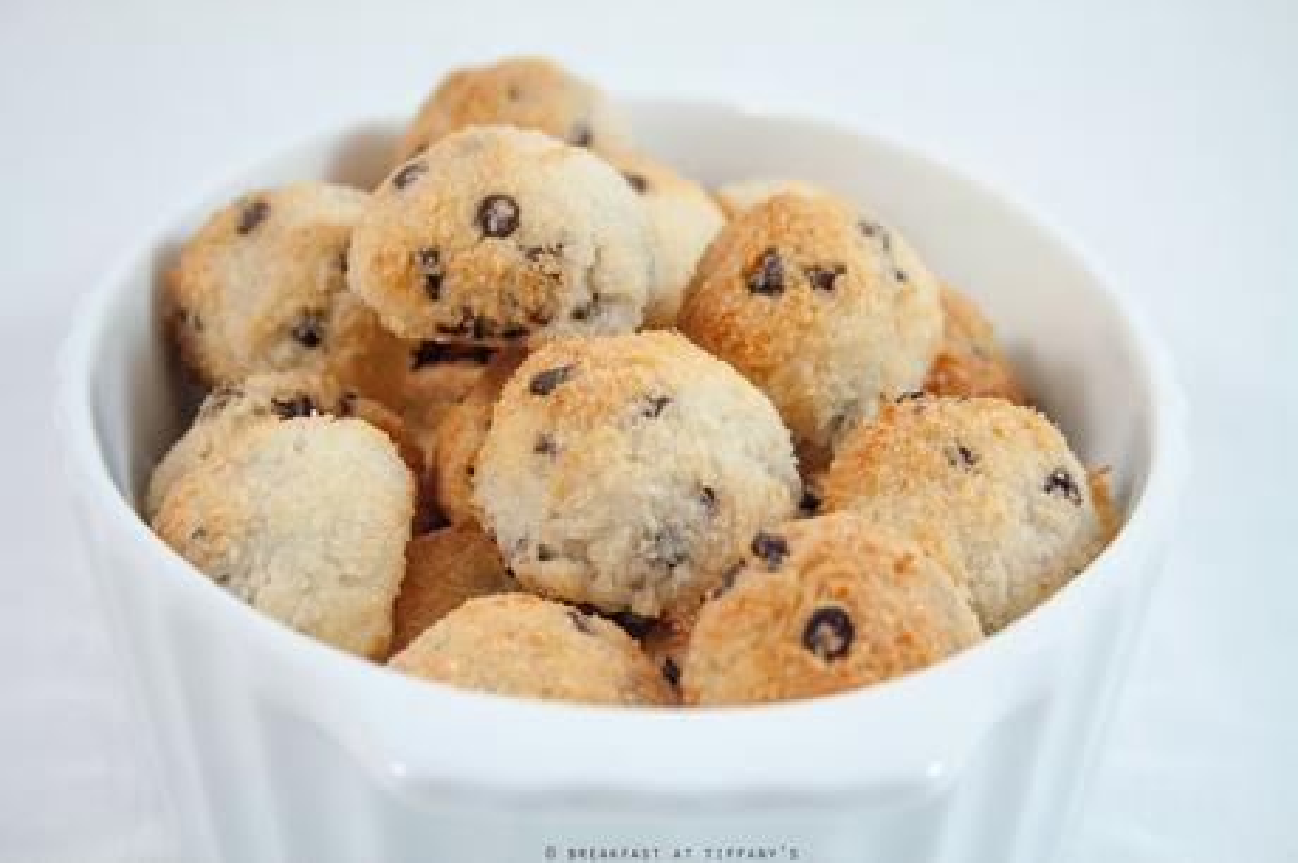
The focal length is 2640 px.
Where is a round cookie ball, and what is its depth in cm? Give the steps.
Position in the image: (630, 472)
Edges: (475, 486), (791, 455)
Span in the image = sqrt((791 - 475)^2 + (486 - 455)^2) = 318 px
Actual span ≈ 4.1 cm
Distance from the camera = focal length * actual span / span in the image = 2640 * 4.1 / 318 = 34.0 cm
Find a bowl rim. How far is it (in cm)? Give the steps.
Position in the image: (641, 723)
Edges: (83, 503), (1141, 571)
Span in the image = sqrt((1141 - 83)^2 + (571 - 503)^2) = 1060 px
Actual span ≈ 12.1 cm
Distance from the camera = focal length * actual span / span in the image = 2640 * 12.1 / 1060 = 30.1 cm
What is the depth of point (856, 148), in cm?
43.9
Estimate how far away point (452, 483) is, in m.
0.364
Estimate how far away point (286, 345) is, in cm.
38.8
